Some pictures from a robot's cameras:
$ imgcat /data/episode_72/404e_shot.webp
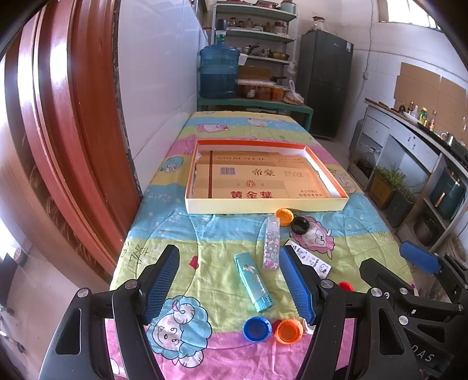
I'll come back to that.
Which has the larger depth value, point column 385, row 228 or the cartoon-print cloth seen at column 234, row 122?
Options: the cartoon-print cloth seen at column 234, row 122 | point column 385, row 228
the cartoon-print cloth seen at column 234, row 122
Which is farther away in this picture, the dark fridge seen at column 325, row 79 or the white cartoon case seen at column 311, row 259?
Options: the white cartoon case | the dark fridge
the dark fridge
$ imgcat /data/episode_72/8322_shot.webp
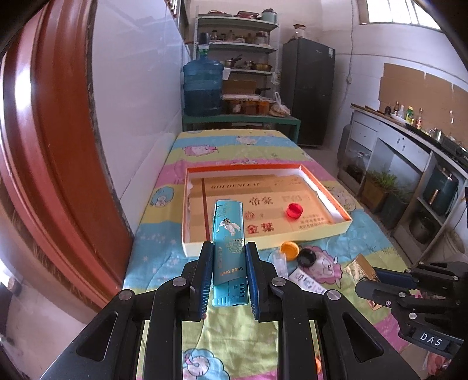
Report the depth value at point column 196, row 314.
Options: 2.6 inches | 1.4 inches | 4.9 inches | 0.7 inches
2.6 inches
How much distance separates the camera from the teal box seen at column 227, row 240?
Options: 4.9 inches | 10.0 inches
4.9 inches
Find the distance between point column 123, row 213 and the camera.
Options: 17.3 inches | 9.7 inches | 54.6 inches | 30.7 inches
9.7 inches
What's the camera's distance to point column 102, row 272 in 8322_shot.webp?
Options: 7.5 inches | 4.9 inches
7.5 inches
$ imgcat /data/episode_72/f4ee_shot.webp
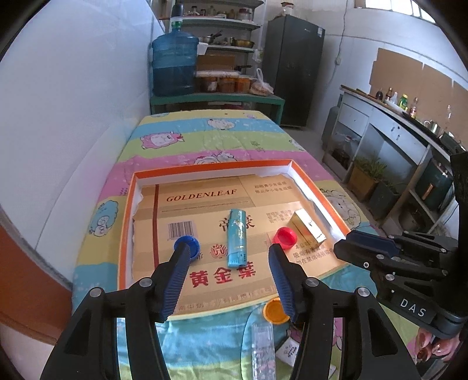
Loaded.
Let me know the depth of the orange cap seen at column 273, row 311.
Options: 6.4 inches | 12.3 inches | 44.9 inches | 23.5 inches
6.4 inches
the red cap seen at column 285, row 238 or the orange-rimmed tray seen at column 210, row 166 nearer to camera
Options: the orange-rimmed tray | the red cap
the red cap
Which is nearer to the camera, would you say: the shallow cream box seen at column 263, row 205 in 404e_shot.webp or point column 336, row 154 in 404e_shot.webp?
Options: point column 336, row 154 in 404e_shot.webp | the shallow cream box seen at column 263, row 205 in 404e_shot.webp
the shallow cream box seen at column 263, row 205 in 404e_shot.webp
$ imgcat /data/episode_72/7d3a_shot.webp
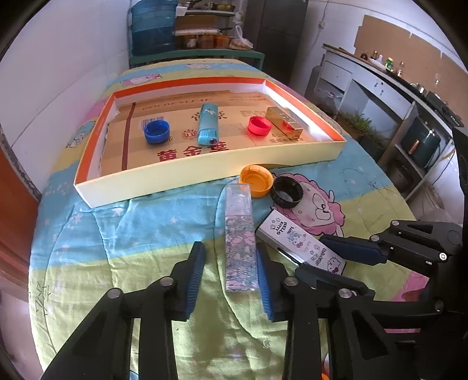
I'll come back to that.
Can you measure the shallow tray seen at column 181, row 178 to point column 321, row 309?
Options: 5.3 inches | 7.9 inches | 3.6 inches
5.3 inches
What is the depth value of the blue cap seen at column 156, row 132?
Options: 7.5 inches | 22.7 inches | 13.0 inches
7.5 inches
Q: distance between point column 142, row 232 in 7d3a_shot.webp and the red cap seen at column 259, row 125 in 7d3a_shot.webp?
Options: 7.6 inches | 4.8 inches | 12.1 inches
7.6 inches
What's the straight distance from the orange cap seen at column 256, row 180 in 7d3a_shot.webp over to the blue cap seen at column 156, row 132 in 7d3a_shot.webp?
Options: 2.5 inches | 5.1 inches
5.1 inches
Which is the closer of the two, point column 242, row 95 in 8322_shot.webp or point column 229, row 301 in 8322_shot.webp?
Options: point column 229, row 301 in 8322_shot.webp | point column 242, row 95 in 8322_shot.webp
point column 229, row 301 in 8322_shot.webp
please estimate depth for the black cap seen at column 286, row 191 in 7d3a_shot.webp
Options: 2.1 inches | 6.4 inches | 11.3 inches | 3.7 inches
6.4 inches
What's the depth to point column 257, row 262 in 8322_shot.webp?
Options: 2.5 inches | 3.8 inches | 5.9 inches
3.8 inches
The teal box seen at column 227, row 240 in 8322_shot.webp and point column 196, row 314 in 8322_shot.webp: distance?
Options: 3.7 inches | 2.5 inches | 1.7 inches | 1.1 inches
2.5 inches
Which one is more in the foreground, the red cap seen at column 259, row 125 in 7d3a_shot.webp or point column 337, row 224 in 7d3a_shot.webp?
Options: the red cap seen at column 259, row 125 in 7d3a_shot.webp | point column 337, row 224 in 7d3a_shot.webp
point column 337, row 224 in 7d3a_shot.webp
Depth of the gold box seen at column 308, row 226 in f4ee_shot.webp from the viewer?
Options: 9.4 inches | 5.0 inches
9.4 inches
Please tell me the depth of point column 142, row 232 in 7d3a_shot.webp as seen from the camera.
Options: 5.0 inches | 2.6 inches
5.0 inches
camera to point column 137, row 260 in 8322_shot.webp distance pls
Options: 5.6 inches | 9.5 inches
9.5 inches
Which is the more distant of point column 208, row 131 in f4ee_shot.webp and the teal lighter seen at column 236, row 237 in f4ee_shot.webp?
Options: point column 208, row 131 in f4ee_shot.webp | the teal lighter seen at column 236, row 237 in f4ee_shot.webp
point column 208, row 131 in f4ee_shot.webp
